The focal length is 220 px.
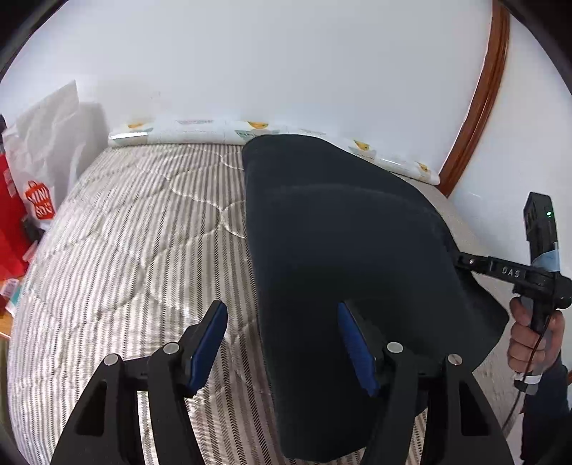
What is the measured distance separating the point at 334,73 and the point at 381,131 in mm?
205

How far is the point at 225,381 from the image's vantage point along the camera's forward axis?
5.63 inches

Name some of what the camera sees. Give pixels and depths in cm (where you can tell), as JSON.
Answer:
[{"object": "striped mattress", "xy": [136, 250], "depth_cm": 20.3}, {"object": "white shopping bag", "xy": [43, 157]}, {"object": "dark navy garment", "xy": [343, 258]}]

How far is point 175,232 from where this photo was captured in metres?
0.233

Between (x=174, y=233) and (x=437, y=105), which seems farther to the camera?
(x=437, y=105)

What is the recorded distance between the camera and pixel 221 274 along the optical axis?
210 mm

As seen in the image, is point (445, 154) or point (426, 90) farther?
point (445, 154)

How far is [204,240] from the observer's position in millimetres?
233

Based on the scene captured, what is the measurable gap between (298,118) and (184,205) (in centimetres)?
32.3

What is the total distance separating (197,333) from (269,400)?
101 millimetres

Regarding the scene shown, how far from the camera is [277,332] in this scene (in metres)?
0.126

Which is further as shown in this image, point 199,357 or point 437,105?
point 437,105

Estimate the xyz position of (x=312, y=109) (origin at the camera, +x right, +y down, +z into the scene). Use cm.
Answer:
(6.4, -30.3, 41.6)

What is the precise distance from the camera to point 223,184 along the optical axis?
315 millimetres

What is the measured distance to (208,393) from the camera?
0.133m

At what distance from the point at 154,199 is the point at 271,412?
0.928ft

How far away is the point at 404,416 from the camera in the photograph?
0.134ft

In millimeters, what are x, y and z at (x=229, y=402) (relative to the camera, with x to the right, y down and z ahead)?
(-40, 115, 133)
